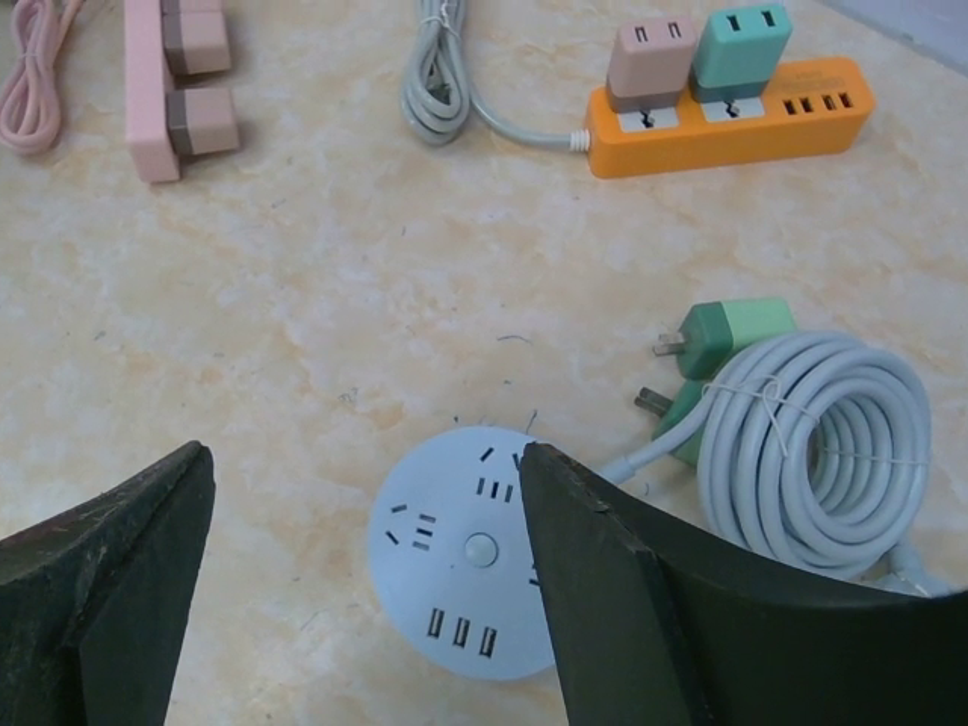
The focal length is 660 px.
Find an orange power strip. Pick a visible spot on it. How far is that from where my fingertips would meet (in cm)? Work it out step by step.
Where the fingertips would meet: at (371, 458), depth ≈ 14.9 cm
Orange power strip: at (809, 112), depth ≈ 38.2 cm
Forward = object depth − fingertip depth = 38.2 − 14.9 = 23.3 cm
Right of the fingertips ≈ 25.3 cm
Down from the fingertips ≈ -17.1 cm
Straight-line distance = √(forward² + right² + down²) = √(23.3² + 25.3² + (-17.1)²) = 38.4 cm
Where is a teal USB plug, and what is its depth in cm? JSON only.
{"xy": [747, 31], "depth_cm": 35.2}
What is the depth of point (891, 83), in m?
0.417
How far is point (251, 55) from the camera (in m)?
0.514
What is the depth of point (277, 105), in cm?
48.5
